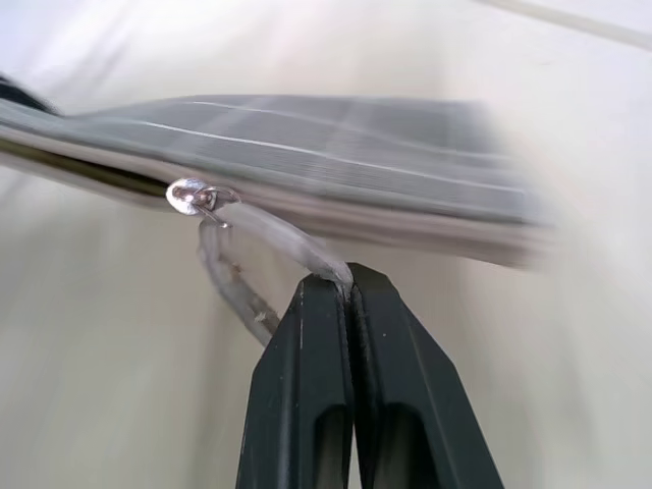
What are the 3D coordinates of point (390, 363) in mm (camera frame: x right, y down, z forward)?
(11, 18, 61)

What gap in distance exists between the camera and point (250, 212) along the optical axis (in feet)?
0.308

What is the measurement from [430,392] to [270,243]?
0.048 metres

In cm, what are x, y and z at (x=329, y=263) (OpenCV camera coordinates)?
(0.2, 0.4, 8.4)

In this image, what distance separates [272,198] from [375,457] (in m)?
0.064

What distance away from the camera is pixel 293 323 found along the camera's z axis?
67 millimetres

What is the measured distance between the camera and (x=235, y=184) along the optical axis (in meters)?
0.102

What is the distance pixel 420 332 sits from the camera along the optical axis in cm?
6.7

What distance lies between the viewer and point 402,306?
73 mm

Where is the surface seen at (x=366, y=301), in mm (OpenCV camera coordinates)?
(8, 10, 72)

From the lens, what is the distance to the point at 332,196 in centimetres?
10.2

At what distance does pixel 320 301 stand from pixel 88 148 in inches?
2.97

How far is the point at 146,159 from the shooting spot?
10.2cm

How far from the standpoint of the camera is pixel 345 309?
0.075 metres

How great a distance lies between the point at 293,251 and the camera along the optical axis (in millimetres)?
89
